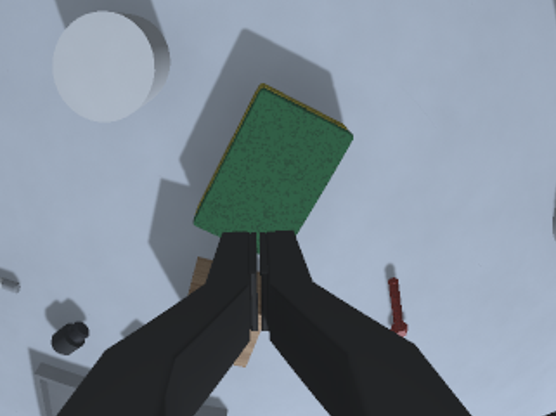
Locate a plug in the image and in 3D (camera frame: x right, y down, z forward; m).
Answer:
[70, 338], at (-0.165, 0.115, 0.296)

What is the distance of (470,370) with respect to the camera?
362mm

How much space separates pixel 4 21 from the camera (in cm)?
20.8

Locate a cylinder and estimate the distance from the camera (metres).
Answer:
(109,65), 0.190 metres

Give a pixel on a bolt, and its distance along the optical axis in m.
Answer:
(397, 307), 0.304 m

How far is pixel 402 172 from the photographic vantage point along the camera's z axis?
267 millimetres

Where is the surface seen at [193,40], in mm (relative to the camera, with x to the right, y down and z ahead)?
(-50, -99, 224)

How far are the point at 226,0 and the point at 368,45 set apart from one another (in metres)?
0.09

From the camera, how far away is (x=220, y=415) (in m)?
0.35

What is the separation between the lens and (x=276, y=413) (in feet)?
1.20

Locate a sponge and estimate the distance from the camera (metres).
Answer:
(272,167), 0.232 metres

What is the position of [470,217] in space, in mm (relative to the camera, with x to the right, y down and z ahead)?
(144, 12, 286)

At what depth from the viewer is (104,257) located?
284 mm

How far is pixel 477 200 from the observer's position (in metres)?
0.28

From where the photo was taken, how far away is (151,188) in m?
0.26
